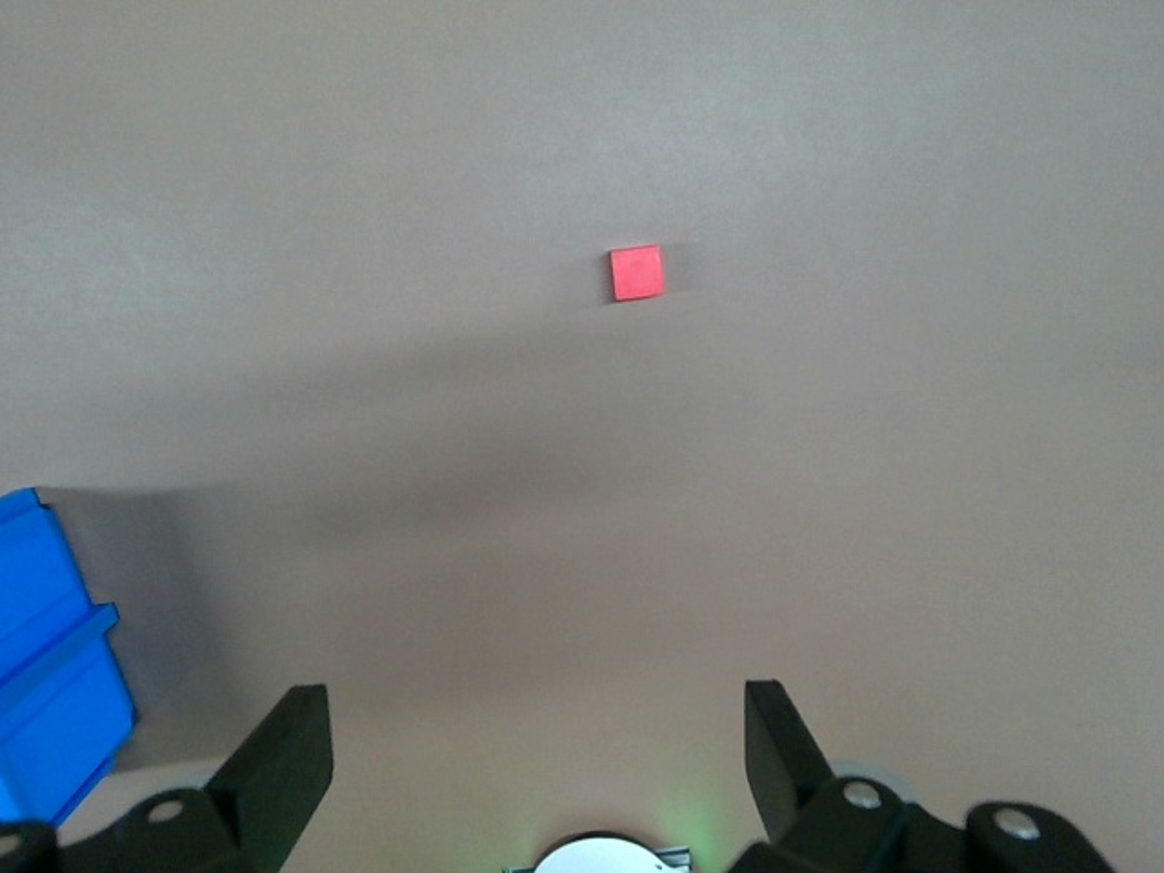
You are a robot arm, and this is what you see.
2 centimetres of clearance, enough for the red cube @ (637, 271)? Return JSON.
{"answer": false}
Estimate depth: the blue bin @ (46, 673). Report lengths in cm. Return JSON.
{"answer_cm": 54.5}
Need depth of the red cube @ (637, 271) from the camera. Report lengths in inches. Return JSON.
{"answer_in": 20.0}
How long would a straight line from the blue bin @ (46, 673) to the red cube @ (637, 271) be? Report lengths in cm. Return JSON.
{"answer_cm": 55.2}
